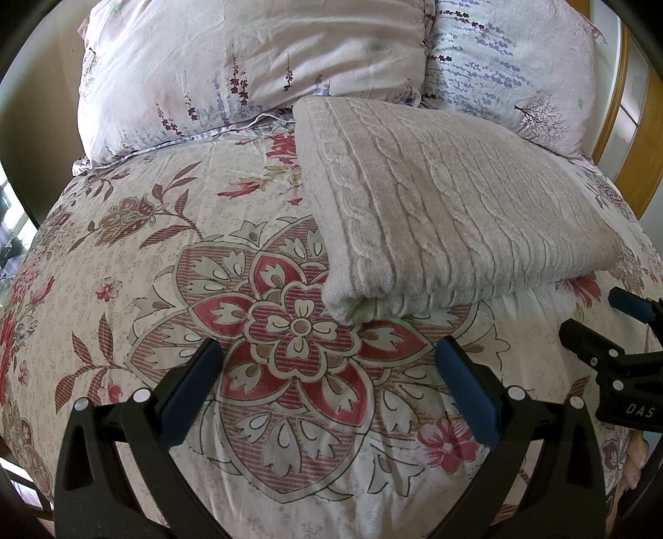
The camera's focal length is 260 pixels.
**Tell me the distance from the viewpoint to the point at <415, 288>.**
Approx. 0.096 metres.

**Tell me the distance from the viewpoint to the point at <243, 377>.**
Approx. 0.102 metres.

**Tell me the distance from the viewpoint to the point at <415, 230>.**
Approx. 0.101 metres.

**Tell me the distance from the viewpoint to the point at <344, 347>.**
Approx. 0.112 metres.

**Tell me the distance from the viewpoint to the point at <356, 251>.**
Approx. 0.094 metres.

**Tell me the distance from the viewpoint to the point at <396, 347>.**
Approx. 0.111 metres.

